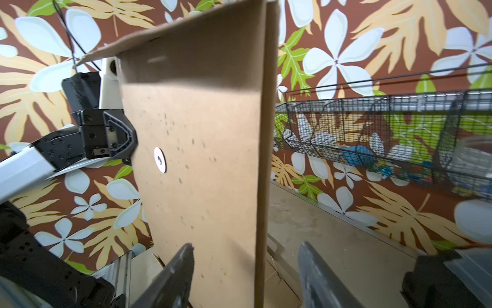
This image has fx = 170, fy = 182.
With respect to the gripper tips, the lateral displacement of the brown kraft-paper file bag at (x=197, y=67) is 3 centimeters left.
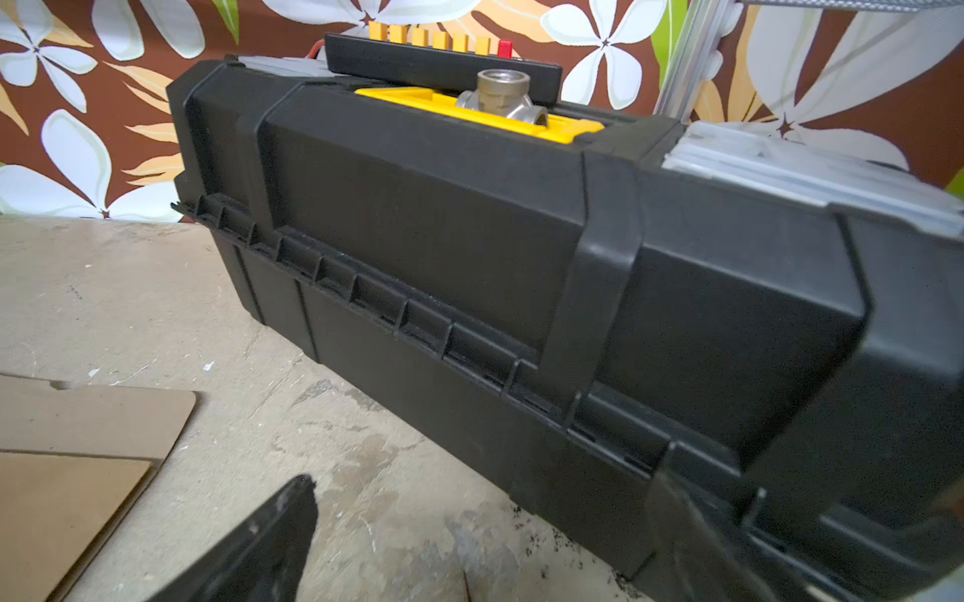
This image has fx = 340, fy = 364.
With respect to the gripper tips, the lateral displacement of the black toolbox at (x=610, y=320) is 4 centimeters right.
